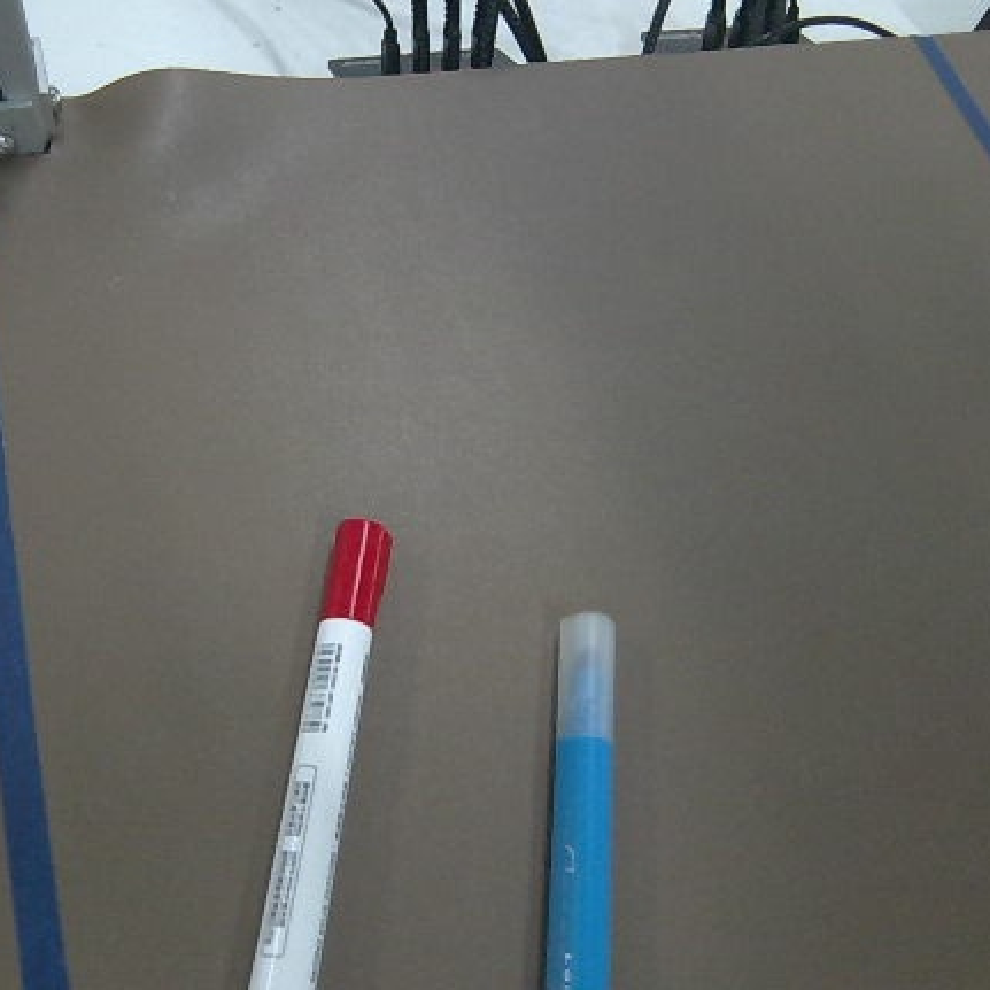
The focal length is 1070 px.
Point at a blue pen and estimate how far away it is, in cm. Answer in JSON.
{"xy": [579, 926], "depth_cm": 26.0}
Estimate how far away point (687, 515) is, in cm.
33.4
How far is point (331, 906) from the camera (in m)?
0.264
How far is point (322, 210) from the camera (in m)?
0.374
